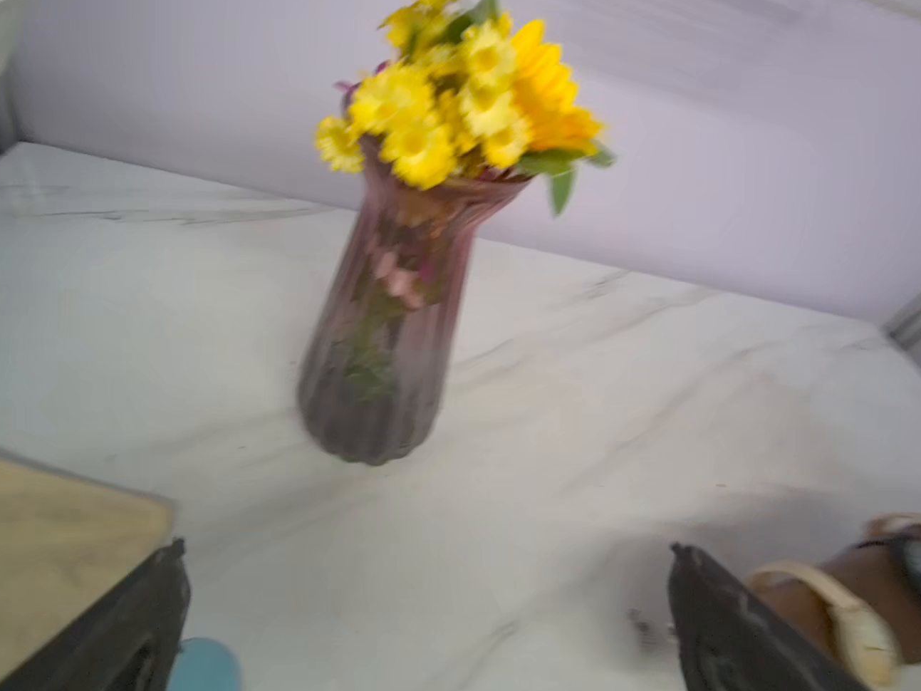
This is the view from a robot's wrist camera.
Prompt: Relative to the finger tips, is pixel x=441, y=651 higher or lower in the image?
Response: lower

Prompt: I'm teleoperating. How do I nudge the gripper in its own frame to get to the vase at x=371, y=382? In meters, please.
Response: left by 0.036 meters; down by 0.076 meters; forward by 0.167 meters

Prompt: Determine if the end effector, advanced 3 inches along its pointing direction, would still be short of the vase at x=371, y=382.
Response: yes

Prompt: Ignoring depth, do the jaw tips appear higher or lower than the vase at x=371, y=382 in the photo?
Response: lower

